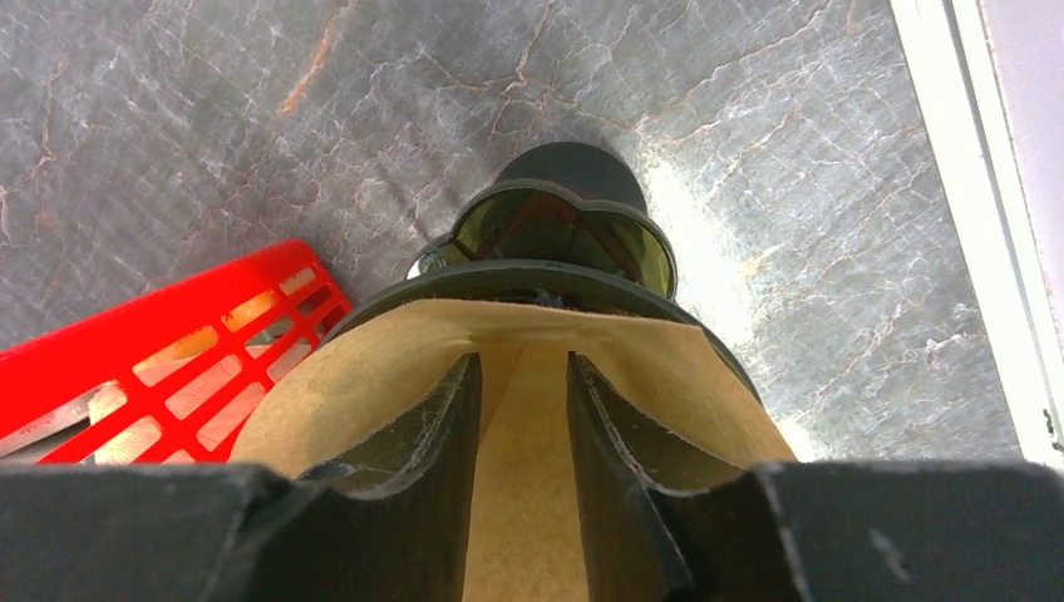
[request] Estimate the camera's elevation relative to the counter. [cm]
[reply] Roughly 30.0 centimeters
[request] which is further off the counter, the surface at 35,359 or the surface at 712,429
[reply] The surface at 712,429
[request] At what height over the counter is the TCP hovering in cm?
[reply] Roughly 17.3 centimeters
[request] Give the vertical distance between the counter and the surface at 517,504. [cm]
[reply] Roughly 19.2 centimeters
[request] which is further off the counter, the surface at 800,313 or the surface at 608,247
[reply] The surface at 608,247
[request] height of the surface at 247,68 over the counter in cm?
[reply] Roughly 0.0 centimeters
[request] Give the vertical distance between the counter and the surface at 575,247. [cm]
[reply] Roughly 14.7 centimeters
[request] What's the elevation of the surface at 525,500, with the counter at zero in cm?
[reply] Roughly 19.2 centimeters
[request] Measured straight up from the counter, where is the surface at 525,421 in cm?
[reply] Roughly 17.9 centimeters
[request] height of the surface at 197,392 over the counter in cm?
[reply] Roughly 14.6 centimeters
